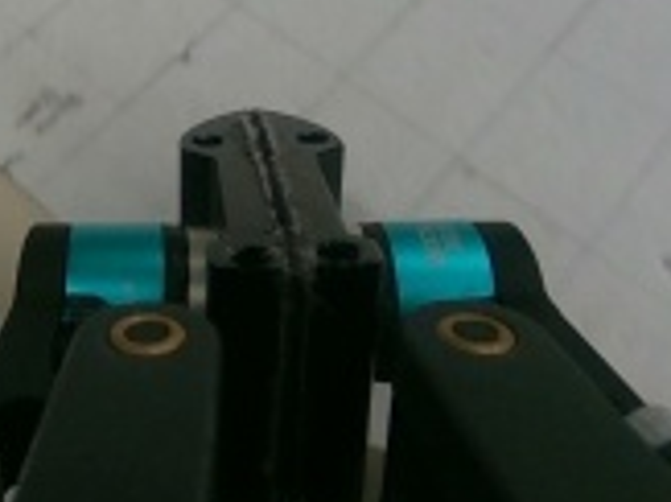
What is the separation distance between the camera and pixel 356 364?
0.08 m

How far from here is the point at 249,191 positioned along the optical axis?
0.265ft

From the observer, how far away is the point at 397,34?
131mm

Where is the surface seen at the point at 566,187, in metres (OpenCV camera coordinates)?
(0.029, -0.009, 0.125)

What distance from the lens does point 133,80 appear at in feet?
0.40

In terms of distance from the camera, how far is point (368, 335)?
0.247 feet

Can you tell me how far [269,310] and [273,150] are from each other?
0.79 inches

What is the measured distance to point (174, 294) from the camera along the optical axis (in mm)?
74

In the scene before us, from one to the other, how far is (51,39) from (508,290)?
78 millimetres

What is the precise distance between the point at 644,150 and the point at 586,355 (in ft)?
0.19

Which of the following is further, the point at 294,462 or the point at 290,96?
the point at 290,96

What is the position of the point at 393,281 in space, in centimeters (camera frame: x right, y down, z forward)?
(0.4, 0.2, 7.7)

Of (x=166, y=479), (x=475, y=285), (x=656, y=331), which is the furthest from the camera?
(x=656, y=331)

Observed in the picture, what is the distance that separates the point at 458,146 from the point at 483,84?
11 millimetres

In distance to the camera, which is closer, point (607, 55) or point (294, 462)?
point (294, 462)

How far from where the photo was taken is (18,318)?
0.232 feet

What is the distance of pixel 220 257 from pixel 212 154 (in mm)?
17

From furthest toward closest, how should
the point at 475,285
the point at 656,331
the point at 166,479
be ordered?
the point at 656,331, the point at 475,285, the point at 166,479

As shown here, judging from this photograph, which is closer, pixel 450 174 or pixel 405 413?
pixel 405 413

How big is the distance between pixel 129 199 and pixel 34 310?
45mm

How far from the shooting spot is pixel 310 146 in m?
0.09

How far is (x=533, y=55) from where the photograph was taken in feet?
0.43

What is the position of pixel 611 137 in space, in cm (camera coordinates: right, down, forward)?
(3.6, -1.6, 12.9)
